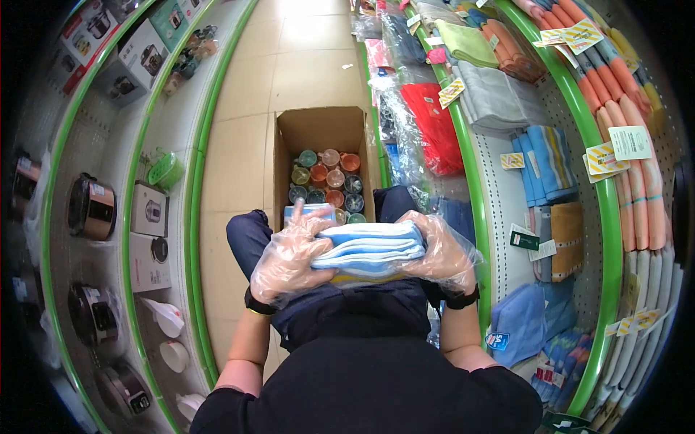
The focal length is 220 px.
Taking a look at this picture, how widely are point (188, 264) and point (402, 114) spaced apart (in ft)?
3.810

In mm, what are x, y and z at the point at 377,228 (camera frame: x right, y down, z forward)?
(37, 21, 292)

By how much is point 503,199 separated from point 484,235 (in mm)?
111

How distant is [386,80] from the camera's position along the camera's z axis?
2.543ft

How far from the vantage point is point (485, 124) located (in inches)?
16.62

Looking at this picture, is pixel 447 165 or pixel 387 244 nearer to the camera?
pixel 387 244

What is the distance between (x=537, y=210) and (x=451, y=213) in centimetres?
28.5

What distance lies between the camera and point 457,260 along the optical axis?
0.277 meters

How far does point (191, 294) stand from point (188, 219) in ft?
1.238

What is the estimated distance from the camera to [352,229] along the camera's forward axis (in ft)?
1.002

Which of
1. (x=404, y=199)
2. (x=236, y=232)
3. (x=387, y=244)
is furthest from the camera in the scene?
(x=404, y=199)

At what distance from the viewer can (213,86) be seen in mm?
1053

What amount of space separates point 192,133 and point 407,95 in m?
1.107

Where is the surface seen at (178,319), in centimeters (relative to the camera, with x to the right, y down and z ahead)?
(-72.3, 45.3, 66.0)

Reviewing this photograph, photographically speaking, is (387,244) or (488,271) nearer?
(387,244)

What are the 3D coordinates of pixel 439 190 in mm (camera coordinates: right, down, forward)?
(313, -78, 731)

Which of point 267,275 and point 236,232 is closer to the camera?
point 267,275

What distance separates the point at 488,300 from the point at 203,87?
5.513ft

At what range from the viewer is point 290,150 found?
1.009 metres

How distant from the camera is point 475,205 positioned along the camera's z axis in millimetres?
455

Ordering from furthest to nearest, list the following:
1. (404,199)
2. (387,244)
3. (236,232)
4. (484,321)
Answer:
(404,199) → (236,232) → (484,321) → (387,244)

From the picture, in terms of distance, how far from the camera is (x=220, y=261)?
102.9 cm

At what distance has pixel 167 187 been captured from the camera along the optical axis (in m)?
0.870
